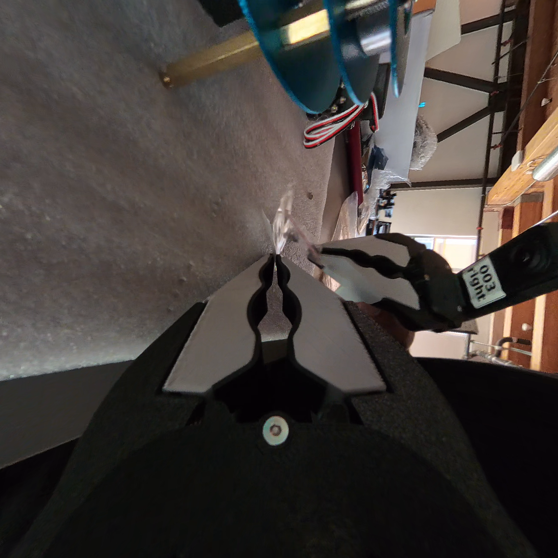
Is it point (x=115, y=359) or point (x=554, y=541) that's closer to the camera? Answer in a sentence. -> Point (x=115, y=359) is closer to the camera.
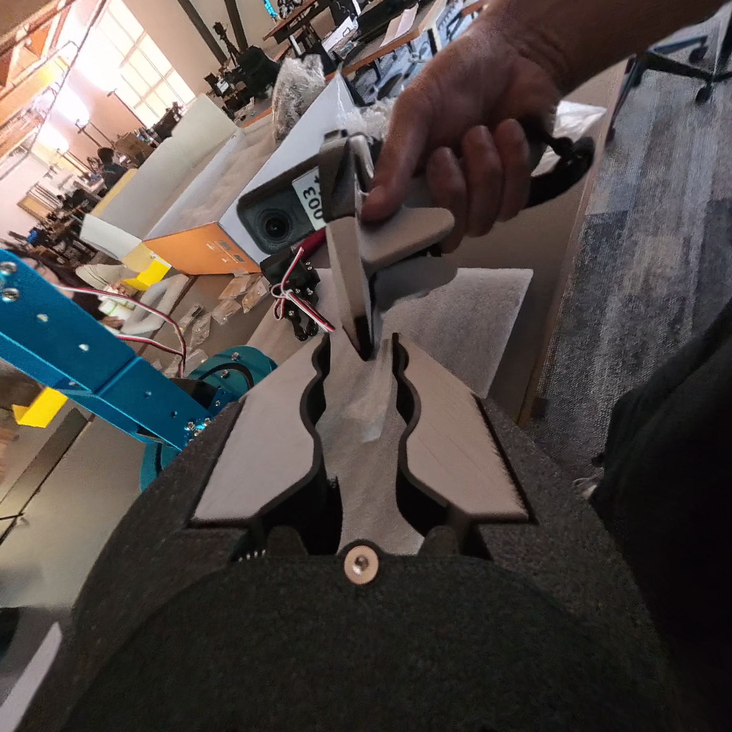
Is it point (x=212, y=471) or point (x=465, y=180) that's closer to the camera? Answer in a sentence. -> Point (x=212, y=471) is closer to the camera.
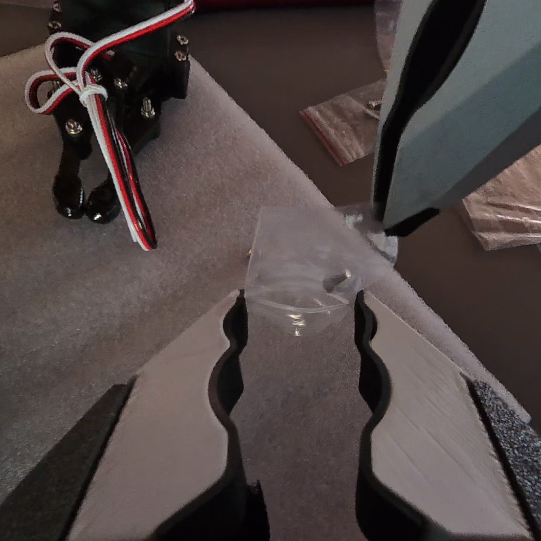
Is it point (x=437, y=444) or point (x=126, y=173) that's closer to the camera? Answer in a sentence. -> Point (x=437, y=444) is closer to the camera.
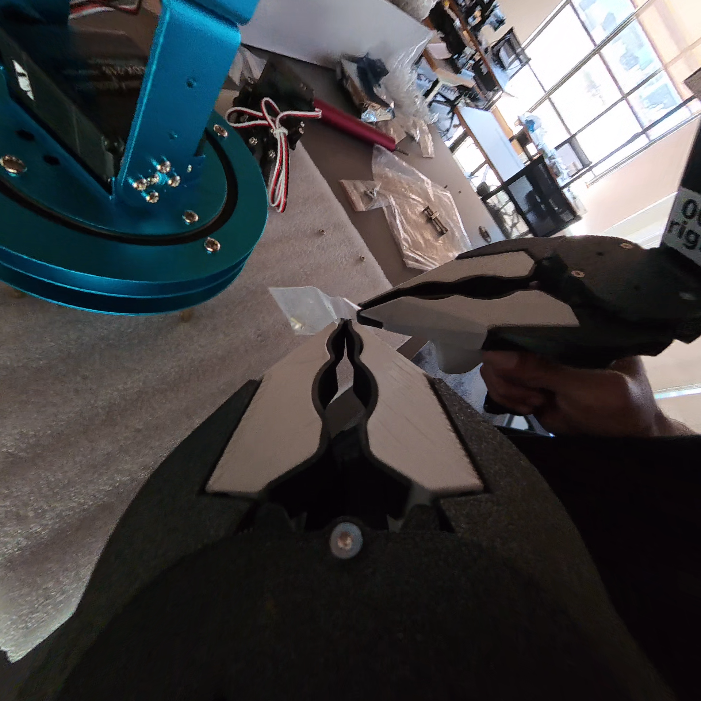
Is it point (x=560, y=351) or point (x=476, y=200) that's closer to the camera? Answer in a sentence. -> Point (x=560, y=351) is closer to the camera.
